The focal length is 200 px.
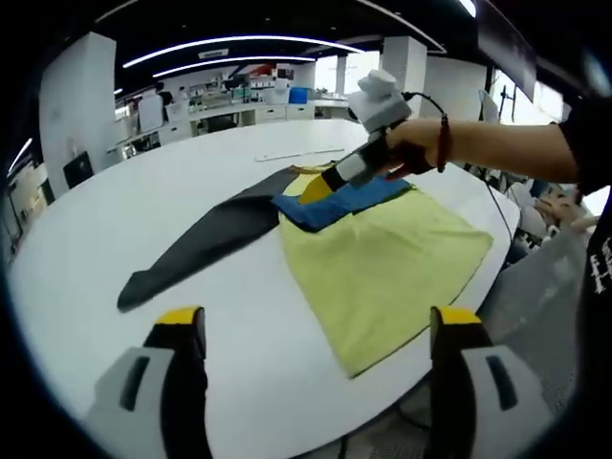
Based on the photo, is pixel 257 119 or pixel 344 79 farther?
pixel 344 79

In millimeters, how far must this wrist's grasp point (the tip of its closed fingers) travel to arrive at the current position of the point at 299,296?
100

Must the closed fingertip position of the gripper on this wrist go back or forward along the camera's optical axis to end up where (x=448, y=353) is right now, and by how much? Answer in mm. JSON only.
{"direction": "back", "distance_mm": 65}

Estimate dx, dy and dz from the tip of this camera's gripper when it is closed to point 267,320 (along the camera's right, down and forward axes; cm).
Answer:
(-4.8, 4.9, 6.8)

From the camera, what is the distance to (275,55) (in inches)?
193.54

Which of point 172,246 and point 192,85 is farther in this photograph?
point 192,85

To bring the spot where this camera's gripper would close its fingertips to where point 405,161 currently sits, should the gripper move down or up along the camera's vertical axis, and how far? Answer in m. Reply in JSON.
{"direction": "up", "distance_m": 0.134}

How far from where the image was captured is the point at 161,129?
4.983 ft

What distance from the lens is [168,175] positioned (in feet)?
1.576

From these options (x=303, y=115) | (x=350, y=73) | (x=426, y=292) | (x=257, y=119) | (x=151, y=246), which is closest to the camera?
(x=426, y=292)

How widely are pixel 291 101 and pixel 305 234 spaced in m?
2.679

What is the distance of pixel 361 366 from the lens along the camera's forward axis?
0.508 ft

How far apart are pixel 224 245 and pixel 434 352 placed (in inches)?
10.96

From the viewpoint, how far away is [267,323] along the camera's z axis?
19.0 cm

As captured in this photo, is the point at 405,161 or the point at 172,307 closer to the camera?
the point at 172,307

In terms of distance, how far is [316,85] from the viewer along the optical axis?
589.9cm

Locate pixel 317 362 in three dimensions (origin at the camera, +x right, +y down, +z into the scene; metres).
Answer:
(0.003, 0.128, 0.159)

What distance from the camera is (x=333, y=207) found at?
13.72 inches

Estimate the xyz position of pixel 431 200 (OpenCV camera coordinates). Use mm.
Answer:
(269, -60, 410)

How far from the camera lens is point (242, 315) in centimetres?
19.4

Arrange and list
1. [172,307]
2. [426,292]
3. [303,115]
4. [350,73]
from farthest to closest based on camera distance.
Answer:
[350,73] → [303,115] → [426,292] → [172,307]

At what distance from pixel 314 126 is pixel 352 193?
28.51 inches

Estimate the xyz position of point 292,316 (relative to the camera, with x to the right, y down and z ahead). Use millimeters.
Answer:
(-24, 96, 198)

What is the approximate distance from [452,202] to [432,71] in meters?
5.502

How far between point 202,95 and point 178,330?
20.400 ft

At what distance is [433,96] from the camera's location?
3.651 meters

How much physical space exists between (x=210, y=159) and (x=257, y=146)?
0.174 metres
